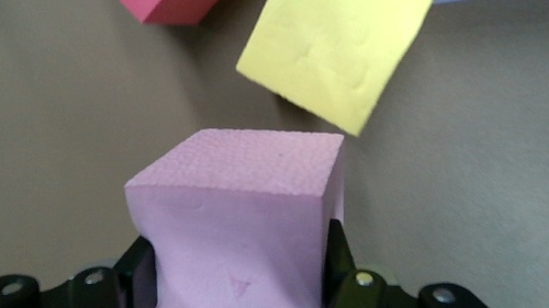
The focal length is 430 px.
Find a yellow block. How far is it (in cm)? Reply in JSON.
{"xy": [340, 21], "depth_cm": 16.7}
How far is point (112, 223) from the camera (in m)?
0.283
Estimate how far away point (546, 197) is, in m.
0.211
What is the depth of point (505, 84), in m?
0.208
